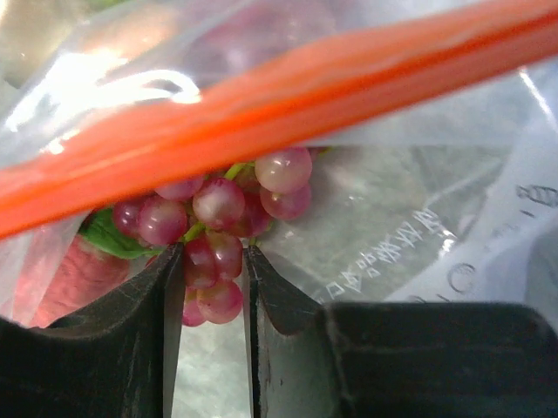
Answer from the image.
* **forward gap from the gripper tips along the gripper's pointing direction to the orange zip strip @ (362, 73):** 0.017 m.
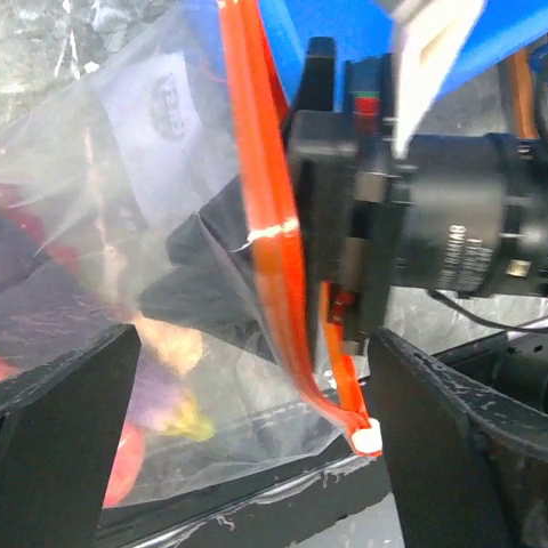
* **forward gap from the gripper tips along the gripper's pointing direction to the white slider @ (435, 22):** 0.049 m.
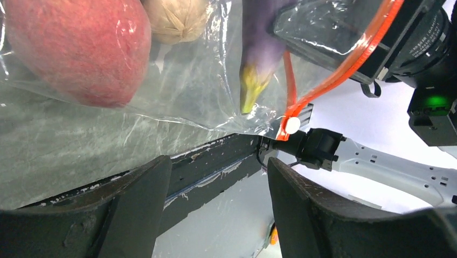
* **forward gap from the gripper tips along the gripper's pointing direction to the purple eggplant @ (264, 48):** 0.053 m.
